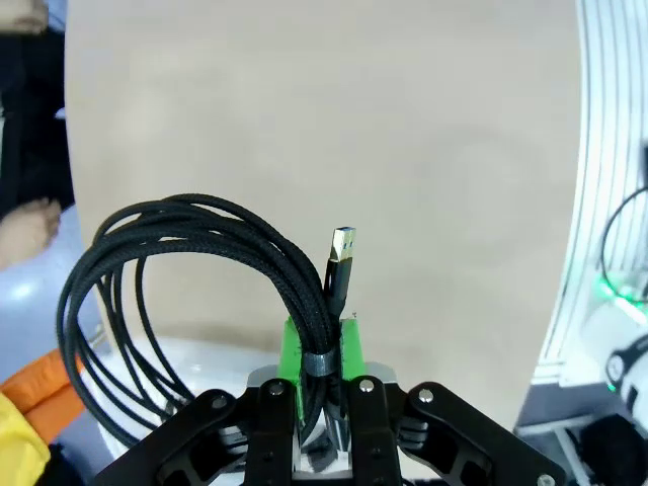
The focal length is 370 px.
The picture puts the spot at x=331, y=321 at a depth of 14.1 centimetres.
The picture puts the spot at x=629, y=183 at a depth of 44.1 centimetres.
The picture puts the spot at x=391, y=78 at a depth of 31.7 centimetres.
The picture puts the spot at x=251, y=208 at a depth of 37.7 centimetres.
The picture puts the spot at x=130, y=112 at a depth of 35.4 centimetres.
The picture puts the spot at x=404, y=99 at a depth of 32.3 centimetres.
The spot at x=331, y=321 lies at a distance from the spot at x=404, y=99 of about 26.0 centimetres.
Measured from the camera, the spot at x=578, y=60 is 28.0 centimetres away.
